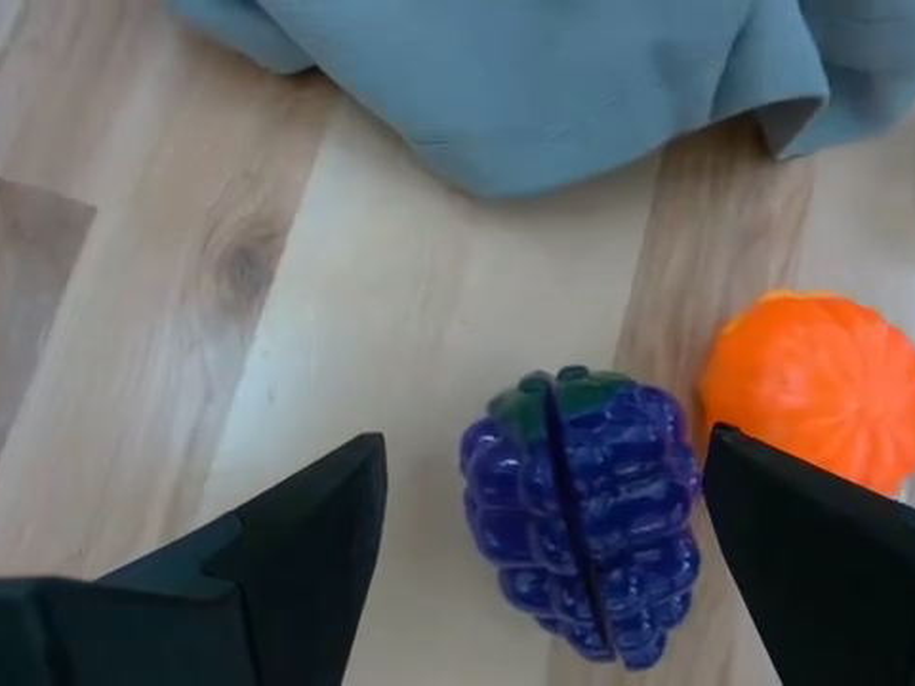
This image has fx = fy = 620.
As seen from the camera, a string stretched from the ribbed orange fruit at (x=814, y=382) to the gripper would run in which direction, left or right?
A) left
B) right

A) left

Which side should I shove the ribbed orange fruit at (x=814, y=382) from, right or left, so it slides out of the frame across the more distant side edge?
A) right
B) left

A) right

